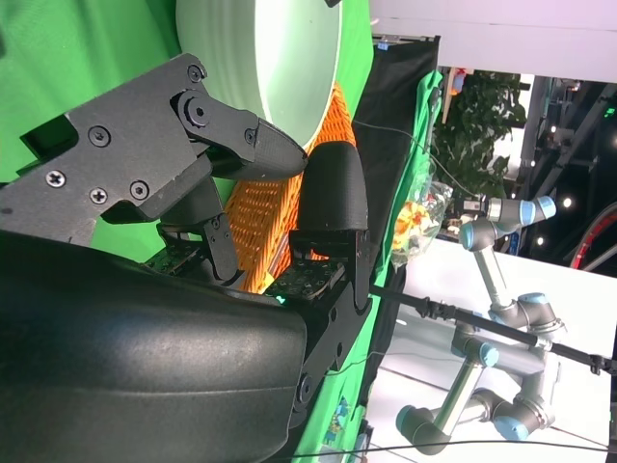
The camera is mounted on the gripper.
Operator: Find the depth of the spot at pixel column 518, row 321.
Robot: approx. 1.565m
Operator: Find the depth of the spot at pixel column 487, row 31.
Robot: approx. 2.186m
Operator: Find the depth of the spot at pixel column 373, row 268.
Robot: approx. 0.984m
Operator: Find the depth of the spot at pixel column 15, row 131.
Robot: approx. 0.204m
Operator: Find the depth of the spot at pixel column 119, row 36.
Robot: approx. 0.250m
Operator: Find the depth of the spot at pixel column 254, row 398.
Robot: approx. 0.096m
